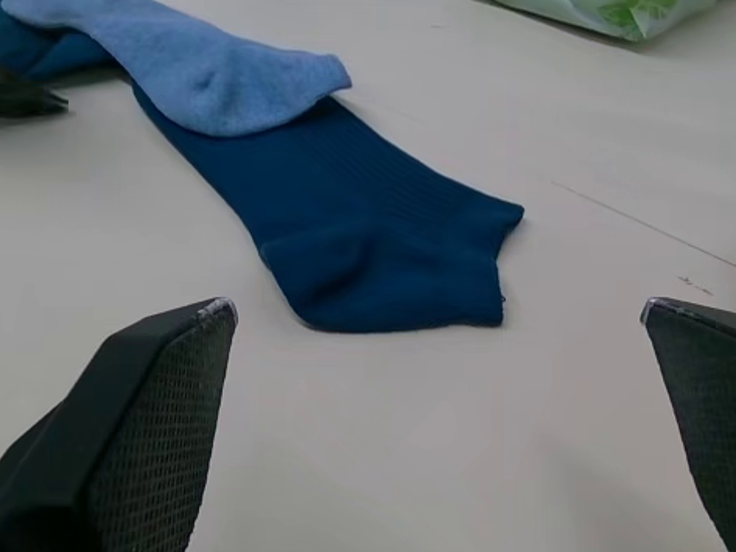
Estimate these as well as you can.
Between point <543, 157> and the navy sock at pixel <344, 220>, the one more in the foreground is the navy sock at pixel <344, 220>.
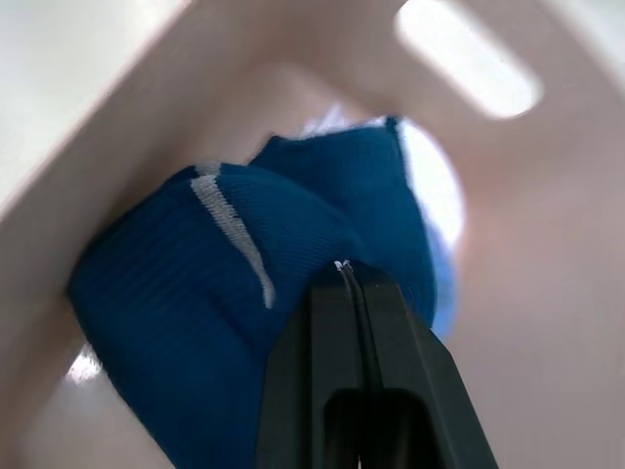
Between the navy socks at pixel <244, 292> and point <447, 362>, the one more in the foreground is point <447, 362>.
